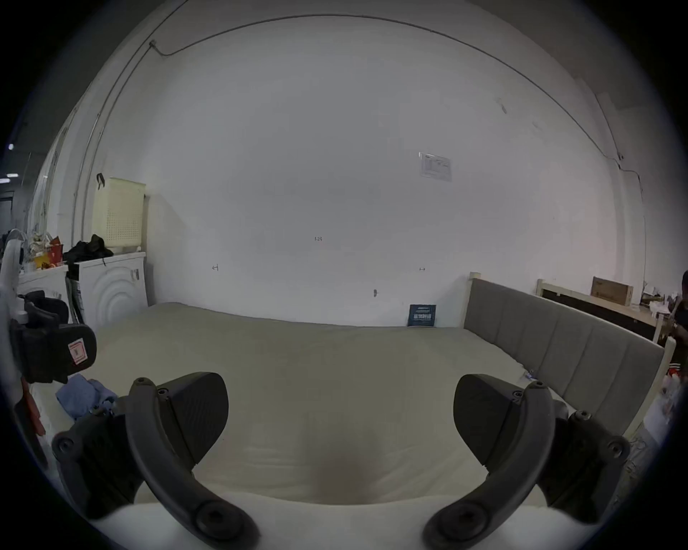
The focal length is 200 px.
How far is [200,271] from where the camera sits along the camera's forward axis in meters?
1.085

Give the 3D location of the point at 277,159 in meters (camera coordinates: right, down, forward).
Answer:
(-0.379, -0.663, 1.003)

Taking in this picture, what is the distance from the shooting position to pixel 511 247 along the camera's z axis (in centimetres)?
113.6

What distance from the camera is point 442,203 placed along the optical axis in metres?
1.078

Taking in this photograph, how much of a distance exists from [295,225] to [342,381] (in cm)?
82.0

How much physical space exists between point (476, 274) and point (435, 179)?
2.036ft

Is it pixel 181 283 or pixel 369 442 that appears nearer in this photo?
pixel 369 442

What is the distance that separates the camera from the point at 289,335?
906 mm

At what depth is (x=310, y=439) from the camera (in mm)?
361

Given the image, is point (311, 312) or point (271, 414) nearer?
point (271, 414)

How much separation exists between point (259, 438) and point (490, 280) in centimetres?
149.1

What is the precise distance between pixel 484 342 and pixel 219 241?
1.559 meters

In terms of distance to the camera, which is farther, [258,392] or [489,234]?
[489,234]

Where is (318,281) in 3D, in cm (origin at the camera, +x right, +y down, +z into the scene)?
(-14.2, 3.2, 111.9)

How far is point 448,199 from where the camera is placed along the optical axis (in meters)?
1.075

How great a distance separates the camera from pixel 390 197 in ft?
3.492

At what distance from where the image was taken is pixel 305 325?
1.057 m

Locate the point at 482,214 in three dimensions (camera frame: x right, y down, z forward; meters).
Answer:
(0.902, -0.398, 1.094)

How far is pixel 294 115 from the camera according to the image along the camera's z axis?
3.138ft

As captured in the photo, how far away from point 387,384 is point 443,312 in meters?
0.771

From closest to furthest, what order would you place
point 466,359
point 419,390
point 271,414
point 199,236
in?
1. point 271,414
2. point 419,390
3. point 466,359
4. point 199,236

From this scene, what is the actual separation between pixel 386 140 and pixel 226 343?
52.74 inches

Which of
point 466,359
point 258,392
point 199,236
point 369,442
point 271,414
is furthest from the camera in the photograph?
point 199,236
